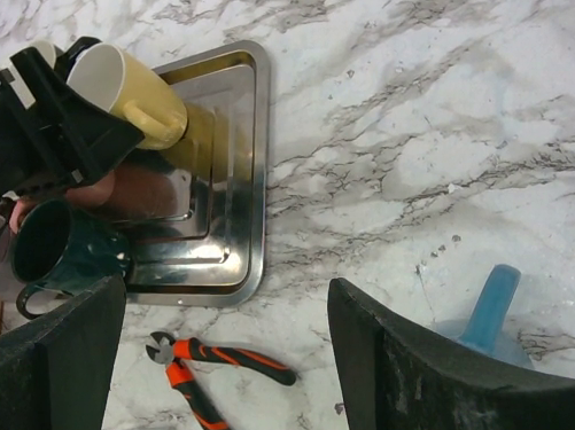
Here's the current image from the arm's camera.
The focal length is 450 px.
### If the gripper moves left in the camera's view, relative to the dark green mug is it heading away from it or toward it?
toward it

### Would packing the dark green mug away shrink the tally of items left of the gripper in the camera's view?
yes

